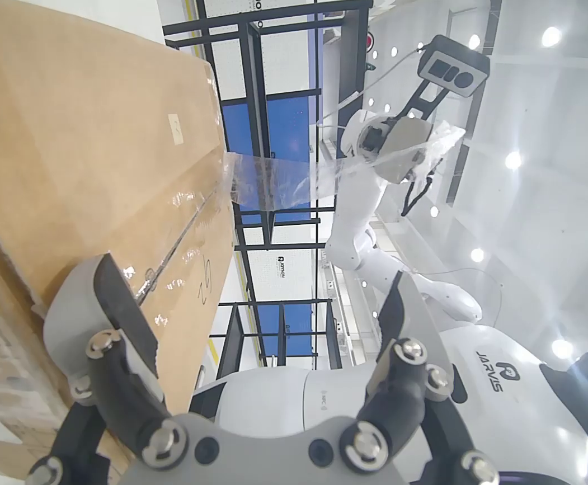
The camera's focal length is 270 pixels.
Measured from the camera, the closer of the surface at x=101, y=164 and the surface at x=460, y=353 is the surface at x=101, y=164.
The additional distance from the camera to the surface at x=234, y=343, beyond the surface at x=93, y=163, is 5.0 feet.
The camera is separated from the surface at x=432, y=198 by 16.6 feet.
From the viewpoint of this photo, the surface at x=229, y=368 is 4.8 feet away.
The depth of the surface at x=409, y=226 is 18.0 feet.
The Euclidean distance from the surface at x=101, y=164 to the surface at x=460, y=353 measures 1.8 feet.
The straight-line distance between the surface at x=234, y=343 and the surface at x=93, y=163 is 5.6 feet.
